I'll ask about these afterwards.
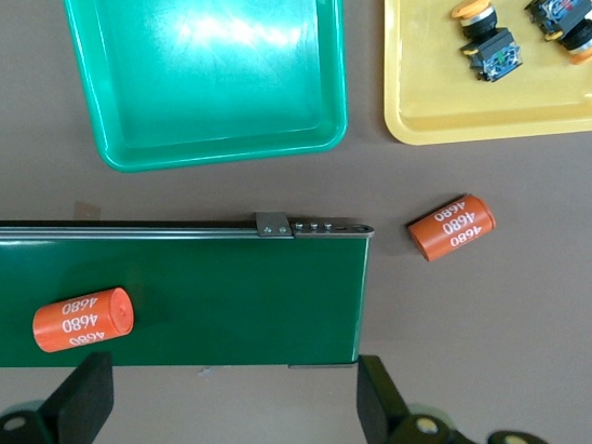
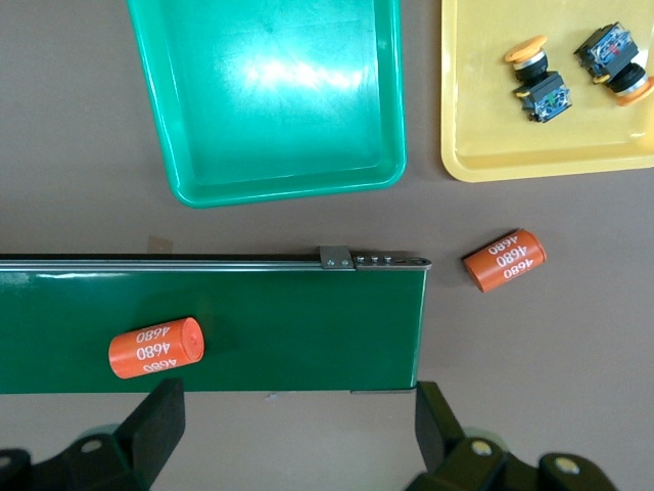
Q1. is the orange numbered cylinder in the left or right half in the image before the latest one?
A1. left

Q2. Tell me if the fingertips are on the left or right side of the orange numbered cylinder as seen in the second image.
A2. right

